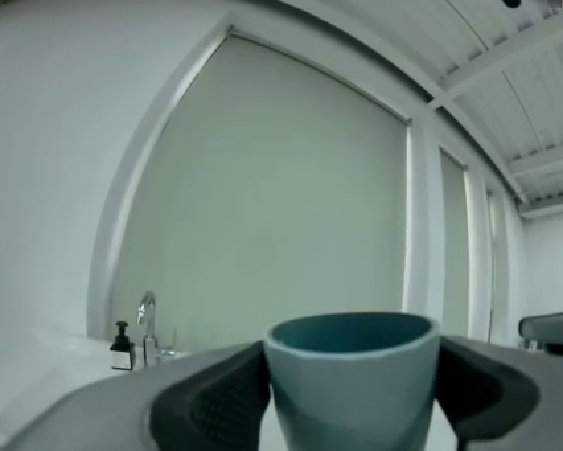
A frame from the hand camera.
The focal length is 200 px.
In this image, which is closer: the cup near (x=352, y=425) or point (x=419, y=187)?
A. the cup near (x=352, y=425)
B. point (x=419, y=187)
A. the cup near (x=352, y=425)
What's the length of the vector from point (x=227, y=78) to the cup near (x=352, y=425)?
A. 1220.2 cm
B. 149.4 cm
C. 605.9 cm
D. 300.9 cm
B. 149.4 cm
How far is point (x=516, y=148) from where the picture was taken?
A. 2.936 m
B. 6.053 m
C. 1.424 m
C. 1.424 m
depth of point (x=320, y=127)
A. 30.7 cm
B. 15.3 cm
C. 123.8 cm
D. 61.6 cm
C. 123.8 cm
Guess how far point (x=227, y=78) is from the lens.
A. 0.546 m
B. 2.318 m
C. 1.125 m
C. 1.125 m
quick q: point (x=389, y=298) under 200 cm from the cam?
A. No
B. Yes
B. Yes
